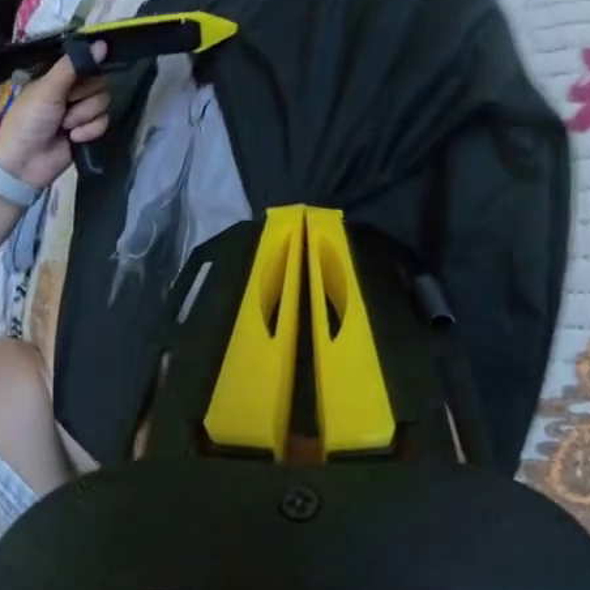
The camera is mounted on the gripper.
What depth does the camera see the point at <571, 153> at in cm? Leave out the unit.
11.6
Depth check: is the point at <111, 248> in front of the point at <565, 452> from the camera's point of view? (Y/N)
N
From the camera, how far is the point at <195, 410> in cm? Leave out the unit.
6.8
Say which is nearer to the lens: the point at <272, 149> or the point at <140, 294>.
point at <272, 149>
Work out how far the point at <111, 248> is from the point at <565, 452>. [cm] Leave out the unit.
38.5
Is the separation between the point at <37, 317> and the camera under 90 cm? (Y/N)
Y
